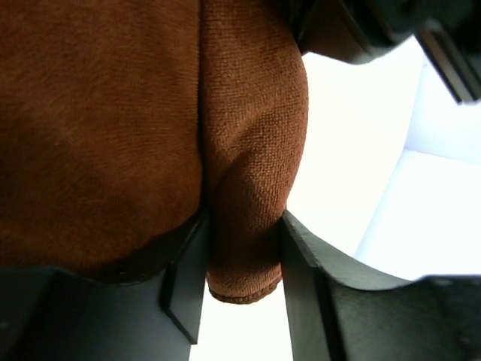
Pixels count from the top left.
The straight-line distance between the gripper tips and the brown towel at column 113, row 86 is 3.5 inches.
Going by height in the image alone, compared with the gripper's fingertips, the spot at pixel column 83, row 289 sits lower.
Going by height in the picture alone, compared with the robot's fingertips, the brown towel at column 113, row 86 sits higher.
